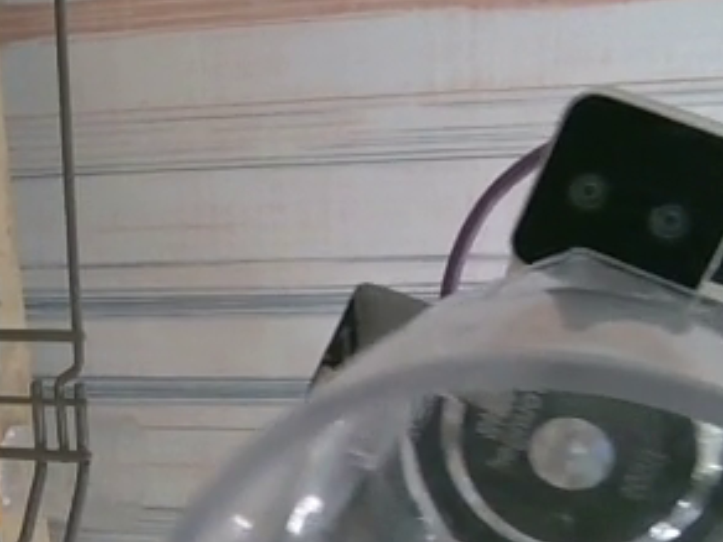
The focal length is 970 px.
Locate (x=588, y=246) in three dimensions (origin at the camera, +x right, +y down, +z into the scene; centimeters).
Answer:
(5.0, -0.5, 22.7)

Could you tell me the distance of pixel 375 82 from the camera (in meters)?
0.727

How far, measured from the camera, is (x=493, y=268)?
2.451 feet

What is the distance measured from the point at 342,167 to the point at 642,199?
1.734 feet

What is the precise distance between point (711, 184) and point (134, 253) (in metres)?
0.599

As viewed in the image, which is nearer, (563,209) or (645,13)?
(563,209)

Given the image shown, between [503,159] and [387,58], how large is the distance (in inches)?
4.42

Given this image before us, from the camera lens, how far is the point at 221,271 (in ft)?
2.490

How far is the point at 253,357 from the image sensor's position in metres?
0.771

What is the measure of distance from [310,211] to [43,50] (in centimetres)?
24.2

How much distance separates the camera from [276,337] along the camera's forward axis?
767mm

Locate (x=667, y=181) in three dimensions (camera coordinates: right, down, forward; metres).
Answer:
(0.064, -0.018, 0.218)

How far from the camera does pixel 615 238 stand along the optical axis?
0.737ft

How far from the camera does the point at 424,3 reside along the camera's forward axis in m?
0.716

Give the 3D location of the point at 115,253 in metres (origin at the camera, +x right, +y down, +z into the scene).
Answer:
(-0.198, -0.014, 0.760)

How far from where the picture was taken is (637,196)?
0.221m

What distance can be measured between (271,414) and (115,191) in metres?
0.218

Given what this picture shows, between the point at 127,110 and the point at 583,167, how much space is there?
573mm

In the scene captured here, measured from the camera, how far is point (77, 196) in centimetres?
75.2
